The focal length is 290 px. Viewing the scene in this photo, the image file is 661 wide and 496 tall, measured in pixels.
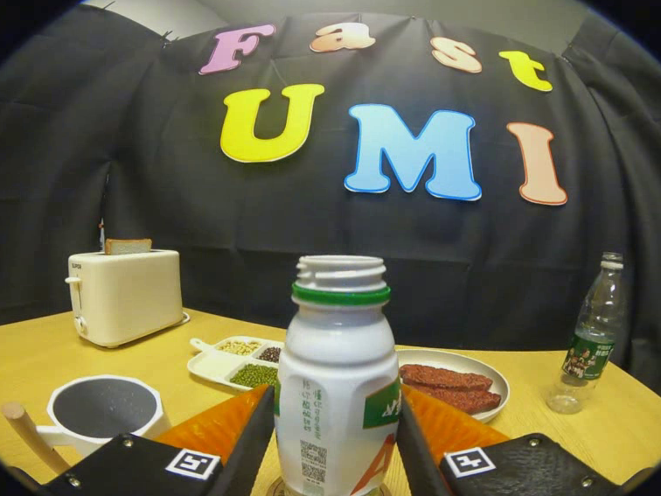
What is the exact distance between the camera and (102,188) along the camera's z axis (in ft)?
2.644

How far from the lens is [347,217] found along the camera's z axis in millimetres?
675

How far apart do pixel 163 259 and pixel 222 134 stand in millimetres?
509

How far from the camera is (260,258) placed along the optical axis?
713mm

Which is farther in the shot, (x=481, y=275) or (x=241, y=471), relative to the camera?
(x=481, y=275)

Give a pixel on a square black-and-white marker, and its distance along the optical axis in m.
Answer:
[193, 464], 0.054 m

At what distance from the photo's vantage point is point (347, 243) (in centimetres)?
67.3

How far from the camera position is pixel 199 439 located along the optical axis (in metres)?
0.075

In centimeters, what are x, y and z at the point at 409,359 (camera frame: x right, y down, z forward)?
(11.9, 18.9, 38.4)

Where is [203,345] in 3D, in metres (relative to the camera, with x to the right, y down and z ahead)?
(-0.187, 0.159, 0.365)

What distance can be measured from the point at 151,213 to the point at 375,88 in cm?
79.6

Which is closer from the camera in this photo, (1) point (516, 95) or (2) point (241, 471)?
(2) point (241, 471)

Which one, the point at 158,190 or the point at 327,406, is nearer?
the point at 327,406

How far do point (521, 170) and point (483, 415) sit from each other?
2.195 feet

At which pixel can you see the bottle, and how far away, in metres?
(337,387), 0.088 metres

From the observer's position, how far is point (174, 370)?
307 mm

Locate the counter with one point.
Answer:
(4,361)

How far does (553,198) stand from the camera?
1.888ft

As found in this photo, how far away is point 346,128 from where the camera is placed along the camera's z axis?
26.99 inches

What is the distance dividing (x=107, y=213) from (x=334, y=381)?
116.1 centimetres
